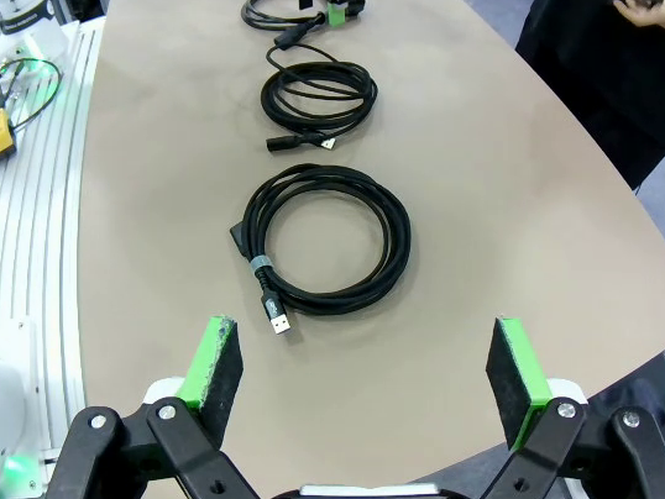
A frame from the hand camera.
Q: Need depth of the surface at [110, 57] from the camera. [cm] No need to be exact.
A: 57 cm
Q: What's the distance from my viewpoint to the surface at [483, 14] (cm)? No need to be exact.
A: 230 cm
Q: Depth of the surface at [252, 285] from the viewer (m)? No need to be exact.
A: 0.38 m
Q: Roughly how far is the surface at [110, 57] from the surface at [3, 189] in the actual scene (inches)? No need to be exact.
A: 12 in
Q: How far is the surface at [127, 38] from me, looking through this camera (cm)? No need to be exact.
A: 60 cm
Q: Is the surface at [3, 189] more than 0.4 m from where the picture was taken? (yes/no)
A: Yes
